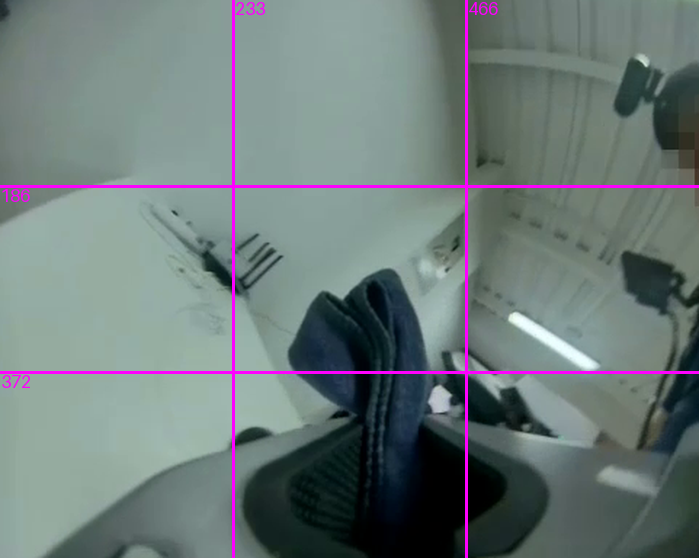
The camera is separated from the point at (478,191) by 1.41 m.
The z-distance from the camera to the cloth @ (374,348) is 0.10 m.
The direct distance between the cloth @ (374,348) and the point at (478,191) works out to 1.75 m.
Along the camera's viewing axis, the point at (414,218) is 1.40 m out.
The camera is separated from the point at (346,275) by 1.34 m.
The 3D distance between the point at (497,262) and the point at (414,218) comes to 1.57 m.
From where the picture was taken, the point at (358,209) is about 1.20 m away.
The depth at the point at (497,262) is 2.25 m.
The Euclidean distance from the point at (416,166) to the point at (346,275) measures 0.80 m.
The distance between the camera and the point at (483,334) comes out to 3.23 m.
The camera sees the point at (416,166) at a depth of 1.27 m.
